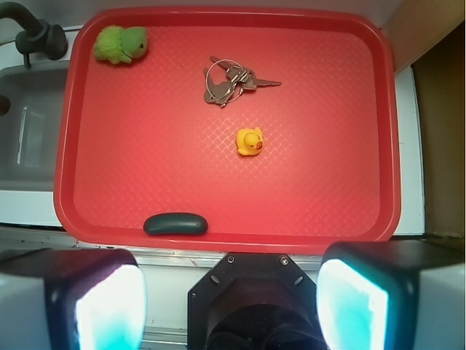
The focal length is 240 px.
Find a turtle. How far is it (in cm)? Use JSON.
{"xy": [120, 44], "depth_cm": 29.5}
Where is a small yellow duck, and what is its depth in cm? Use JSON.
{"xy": [249, 141], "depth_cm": 28.0}
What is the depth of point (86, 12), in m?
0.316
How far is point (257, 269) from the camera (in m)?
0.275
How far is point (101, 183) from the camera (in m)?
0.300
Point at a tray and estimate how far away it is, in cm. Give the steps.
Position in the image: (378, 146)
Edges: (61, 124), (397, 135)
Span in pixels = √((397 − 61)² + (135 − 124)²) = 336 px
Real span ≈ 42.2 cm
Distance from the camera = focal length × real span / span in pixels = 240 × 42.2 / 336 = 30.1 cm
